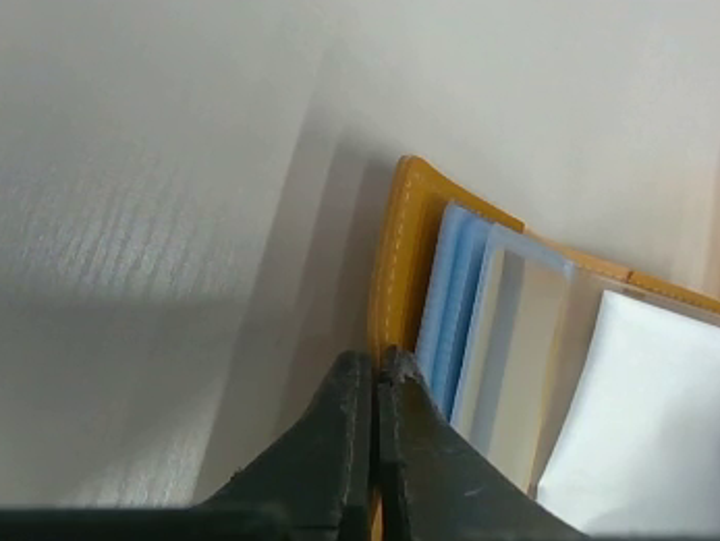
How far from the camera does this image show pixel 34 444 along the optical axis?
13.2 cm

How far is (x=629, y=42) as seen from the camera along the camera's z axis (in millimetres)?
223

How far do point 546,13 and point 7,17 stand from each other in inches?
5.07

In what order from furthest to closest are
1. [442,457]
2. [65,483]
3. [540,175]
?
[540,175] > [65,483] > [442,457]

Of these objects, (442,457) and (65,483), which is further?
(65,483)

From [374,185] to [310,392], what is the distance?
0.045 m

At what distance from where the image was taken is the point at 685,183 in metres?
0.252

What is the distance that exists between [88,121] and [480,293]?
76mm

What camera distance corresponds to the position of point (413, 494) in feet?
0.270

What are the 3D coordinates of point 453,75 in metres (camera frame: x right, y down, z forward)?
(0.021, -0.044, 0.181)

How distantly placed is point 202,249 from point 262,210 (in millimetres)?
14

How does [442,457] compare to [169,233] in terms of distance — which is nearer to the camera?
[442,457]

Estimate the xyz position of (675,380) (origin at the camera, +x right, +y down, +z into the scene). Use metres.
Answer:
(0.083, 0.029, 0.210)

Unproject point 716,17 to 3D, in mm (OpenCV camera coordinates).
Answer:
(112, -80, 251)

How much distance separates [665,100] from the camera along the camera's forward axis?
239 mm

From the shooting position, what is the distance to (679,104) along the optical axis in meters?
0.244

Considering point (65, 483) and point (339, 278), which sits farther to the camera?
point (339, 278)

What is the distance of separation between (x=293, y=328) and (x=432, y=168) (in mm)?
45

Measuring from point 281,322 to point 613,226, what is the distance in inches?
4.49

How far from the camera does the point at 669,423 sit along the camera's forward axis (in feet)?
0.688

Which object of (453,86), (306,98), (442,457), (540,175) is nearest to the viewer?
(442,457)

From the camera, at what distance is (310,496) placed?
8.2cm

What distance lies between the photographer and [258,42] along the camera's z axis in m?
0.149
